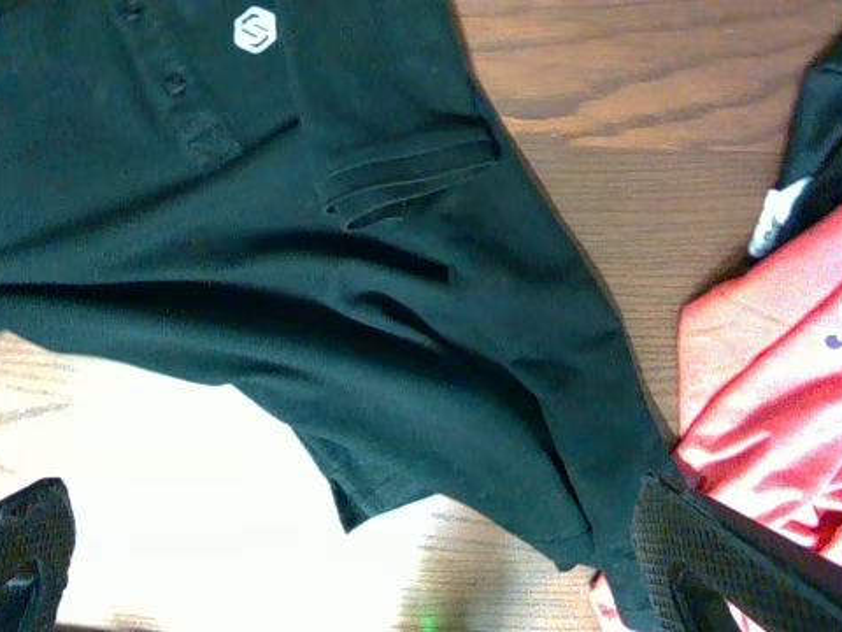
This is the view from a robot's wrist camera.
If the robot grabbed at the view's centre and missed the black fabric at (220,213), which way should the next attempt move, left or right? -> Left
Suppose two copies of the black fabric at (220,213) slid sideways at the same speed in opposite directions. Which way, left or right, is the one that exits the photo first going? -> Left
